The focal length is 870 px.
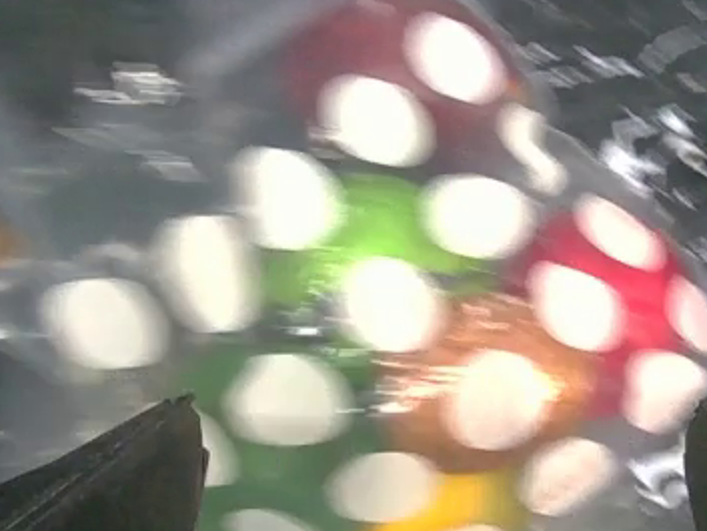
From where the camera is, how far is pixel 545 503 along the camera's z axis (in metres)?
0.269

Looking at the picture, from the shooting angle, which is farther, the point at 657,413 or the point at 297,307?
the point at 657,413

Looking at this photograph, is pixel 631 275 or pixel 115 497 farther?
pixel 631 275

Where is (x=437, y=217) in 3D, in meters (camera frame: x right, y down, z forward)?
(0.026, -0.014, 0.261)

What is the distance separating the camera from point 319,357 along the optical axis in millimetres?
238

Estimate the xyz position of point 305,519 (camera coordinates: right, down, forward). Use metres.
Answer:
(-0.013, 0.074, 0.252)

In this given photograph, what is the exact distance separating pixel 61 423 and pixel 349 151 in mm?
171

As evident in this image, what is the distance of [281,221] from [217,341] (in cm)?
3.7

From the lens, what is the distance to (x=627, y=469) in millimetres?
341

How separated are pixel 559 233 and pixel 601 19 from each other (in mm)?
148

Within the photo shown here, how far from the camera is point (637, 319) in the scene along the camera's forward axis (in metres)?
0.266

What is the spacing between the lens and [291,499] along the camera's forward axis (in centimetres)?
24.9

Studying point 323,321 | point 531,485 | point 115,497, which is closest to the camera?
point 115,497

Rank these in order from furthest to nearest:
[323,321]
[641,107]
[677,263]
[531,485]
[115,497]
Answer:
1. [641,107]
2. [677,263]
3. [531,485]
4. [323,321]
5. [115,497]

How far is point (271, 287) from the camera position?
242 mm

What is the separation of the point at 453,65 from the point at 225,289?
0.353 feet

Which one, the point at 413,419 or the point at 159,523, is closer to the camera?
the point at 159,523

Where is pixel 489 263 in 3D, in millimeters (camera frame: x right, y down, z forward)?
(41, 0, 258)

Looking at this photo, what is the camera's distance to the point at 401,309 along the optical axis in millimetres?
247

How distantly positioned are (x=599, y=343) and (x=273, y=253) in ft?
0.333

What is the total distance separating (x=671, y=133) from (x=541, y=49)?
0.219 ft

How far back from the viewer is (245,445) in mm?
244

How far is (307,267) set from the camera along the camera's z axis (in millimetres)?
245
